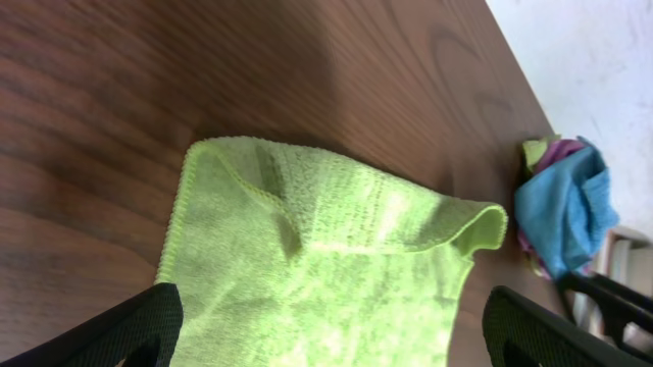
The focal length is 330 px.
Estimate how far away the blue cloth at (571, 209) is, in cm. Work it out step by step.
Real size ≈ 12.8 cm
Endpoints: (547, 169), (597, 251)
Apparent size = sqrt((597 - 547)^2 + (251 - 169)^2) = 96 px
Distance = focal length * real size / apparent size = 330 * 12.8 / 96 = 44.0 cm
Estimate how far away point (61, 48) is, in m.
0.125
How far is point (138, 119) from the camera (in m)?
0.143
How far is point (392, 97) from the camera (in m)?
0.262
